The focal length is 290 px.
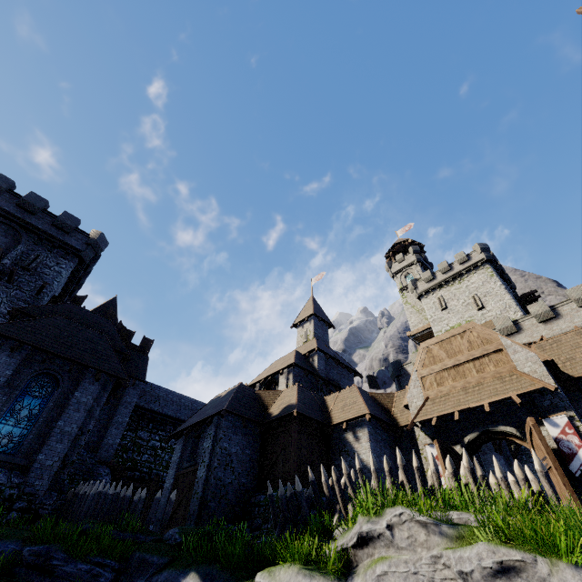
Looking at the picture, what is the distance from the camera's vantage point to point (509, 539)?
576cm

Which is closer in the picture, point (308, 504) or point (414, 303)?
point (308, 504)

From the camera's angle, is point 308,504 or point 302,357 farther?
point 302,357

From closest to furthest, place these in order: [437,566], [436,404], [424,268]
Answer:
1. [437,566]
2. [436,404]
3. [424,268]

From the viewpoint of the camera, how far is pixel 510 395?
1213cm

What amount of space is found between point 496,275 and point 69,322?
44440mm

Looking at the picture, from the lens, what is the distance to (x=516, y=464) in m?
8.08

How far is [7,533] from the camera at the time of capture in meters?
9.65

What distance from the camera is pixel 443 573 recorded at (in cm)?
563

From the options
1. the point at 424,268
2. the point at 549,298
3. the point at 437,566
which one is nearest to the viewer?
the point at 437,566

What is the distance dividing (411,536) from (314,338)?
1026 inches

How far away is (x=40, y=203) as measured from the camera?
2416 cm

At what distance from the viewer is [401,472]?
30.9ft

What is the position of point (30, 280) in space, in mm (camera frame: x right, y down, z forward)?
(-19459, -781, 21734)

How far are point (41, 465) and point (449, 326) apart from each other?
134 ft

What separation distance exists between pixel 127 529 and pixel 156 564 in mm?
3011

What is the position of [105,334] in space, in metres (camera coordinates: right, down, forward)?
(-13.55, 3.15, 21.20)

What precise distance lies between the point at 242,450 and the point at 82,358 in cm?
1054

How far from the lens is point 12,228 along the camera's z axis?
22.8 meters

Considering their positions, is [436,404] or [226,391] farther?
[226,391]

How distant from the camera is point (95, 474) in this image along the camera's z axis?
1866 cm

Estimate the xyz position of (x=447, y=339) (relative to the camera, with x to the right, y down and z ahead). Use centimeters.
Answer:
(878, 272, 1628)

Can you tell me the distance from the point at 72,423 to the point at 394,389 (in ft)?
247
